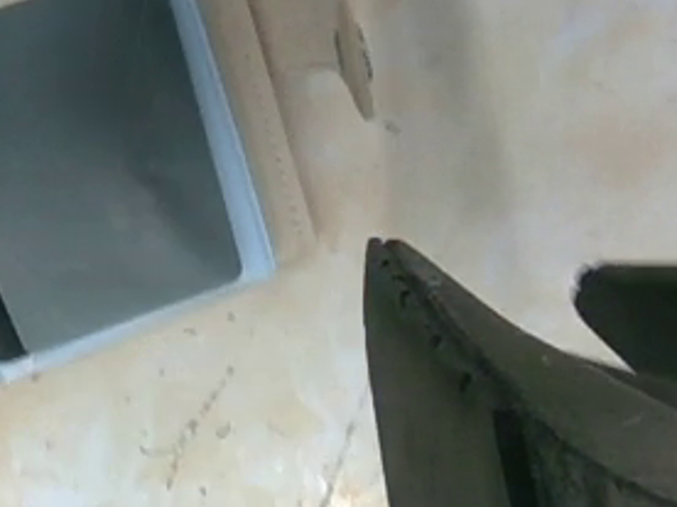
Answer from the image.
**Question:** From the camera, how far is the surface at 96,101 in inches? No need to be exact.
**Answer:** about 8 inches

**Question:** Say how much deeper the surface at 616,143 sits than the surface at 587,402. Use inches. No need to be exact.
**Answer:** about 6 inches

**Question:** Which has more distance from the camera: the surface at 462,442 or the surface at 204,6?
**Answer:** the surface at 204,6

**Question:** So how far is the surface at 587,402 from the surface at 94,45 in inches? No need to be exact.
**Answer:** about 5 inches

**Question:** What depth does the camera see the surface at 94,45 at in inches? No need to be exact.
**Answer:** about 7 inches

**Question:** Tell me the distance from the viewpoint to the surface at 143,263. Use inches. No need to be exact.
**Answer:** about 8 inches

**Question:** How far do you reckon the surface at 143,263 is from the surface at 616,143 in inches? No need to be exact.
**Answer:** about 5 inches

